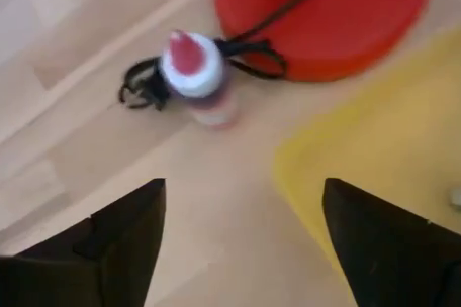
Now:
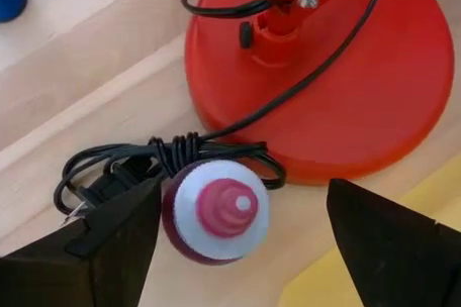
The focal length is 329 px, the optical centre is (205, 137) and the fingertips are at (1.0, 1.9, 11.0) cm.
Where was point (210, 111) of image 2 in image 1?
[230, 23]
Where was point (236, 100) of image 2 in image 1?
[249, 13]
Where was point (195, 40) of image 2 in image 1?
out of view
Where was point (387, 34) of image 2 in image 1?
out of view
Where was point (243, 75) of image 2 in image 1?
out of view
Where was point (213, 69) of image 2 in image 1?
out of view
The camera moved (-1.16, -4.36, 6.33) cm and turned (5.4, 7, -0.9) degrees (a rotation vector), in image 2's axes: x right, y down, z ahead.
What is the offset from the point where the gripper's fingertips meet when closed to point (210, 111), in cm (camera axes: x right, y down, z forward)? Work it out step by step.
Match in image 1: (230, 23)
Lens distortion: small
Corrected for the turn = (230, 23) rotated by (-5.4, -7, 0.9) degrees = (191, 57)
Shift in y = 57 - 111 = -54 px
Pixels from centre = 57 - 137 = -80 px
Depth = (focal length · move down - pixels from centre · move ahead) / shift = (329 · (-4.36) - (-80) · 6.33) / (-54) = (-1434.44 - (-506.4)) / (-54) = -928.04 / (-54) = 17.2 cm
Right of the camera = (x - centre x) · depth / focal length = (210 - 205) · 17.2 / 329 = 0.3 cm
Down from the camera = (y - centre y) · depth / focal length = (111 - 137) · 17.2 / 329 = -1.4 cm
Offset = (right, down, depth) - fingertips = (0.3, -1.4, 17.2) - (1.0, 1.9, 11.0) = (-0.7, -3.3, 6.2) cm
Is that point where the fingertips would close? no
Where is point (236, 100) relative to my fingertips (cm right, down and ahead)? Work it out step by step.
Match in image 1: (249, 13)
Lens distortion: small
Corrected for the turn = (249, 13) rotated by (-5.4, -7, 0.9) degrees = (209, 49)
Shift in y = 49 - 100 = -51 px
Pixels from centre = 49 - 137 = -88 px
Depth = (focal length · move down - pixels from centre · move ahead) / shift = (329 · (-4.36) - (-88) · 6.33) / (-51) = (-1434.44 - (-557.04)) / (-51) = -877.4 / (-51) = 17.2 cm
Right of the camera = (x - centre x) · depth / focal length = (236 - 205) · 17.2 / 329 = 1.6 cm
Down from the camera = (y - centre y) · depth / focal length = (100 - 137) · 17.2 / 329 = -1.9 cm
Offset = (right, down, depth) - fingertips = (1.6, -1.9, 17.2) - (1.0, 1.9, 11.0) = (0.6, -3.8, 6.2) cm
Is that point where the fingertips would close? no
